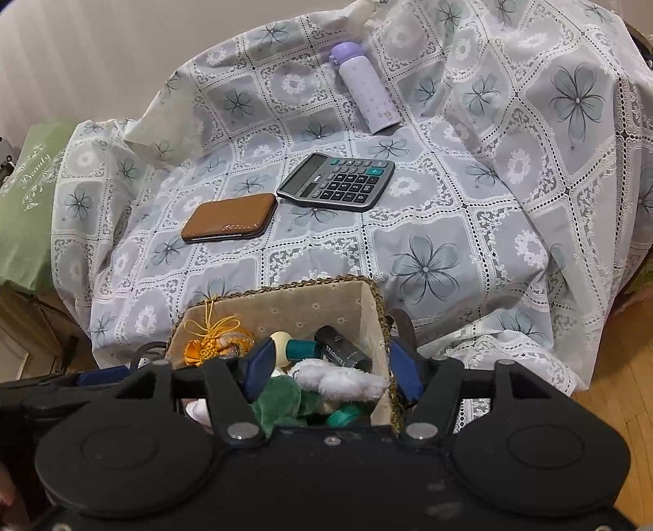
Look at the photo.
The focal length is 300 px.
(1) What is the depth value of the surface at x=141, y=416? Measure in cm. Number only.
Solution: 5.3
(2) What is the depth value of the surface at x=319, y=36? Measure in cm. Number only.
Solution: 46.3
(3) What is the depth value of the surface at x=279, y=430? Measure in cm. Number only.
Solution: 5.8
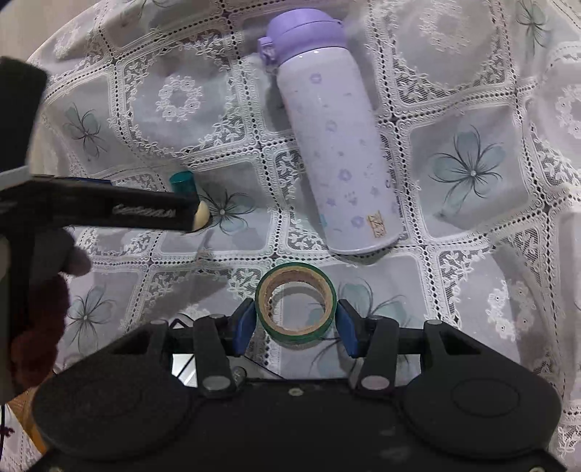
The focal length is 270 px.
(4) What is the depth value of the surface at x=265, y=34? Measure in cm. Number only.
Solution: 17.6
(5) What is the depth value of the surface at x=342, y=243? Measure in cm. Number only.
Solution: 20.0
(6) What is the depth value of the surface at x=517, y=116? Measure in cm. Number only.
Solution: 15.3
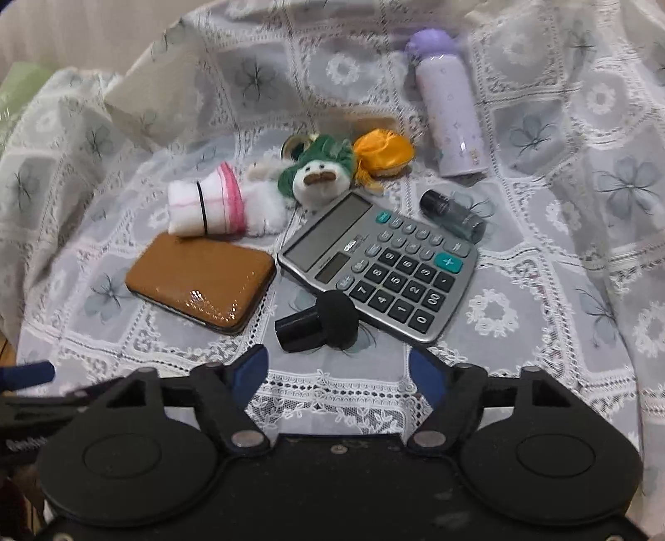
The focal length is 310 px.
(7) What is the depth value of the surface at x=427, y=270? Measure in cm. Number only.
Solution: 25.0
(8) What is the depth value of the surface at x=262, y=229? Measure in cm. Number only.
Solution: 31.1
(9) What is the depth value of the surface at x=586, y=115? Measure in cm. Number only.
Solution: 24.0
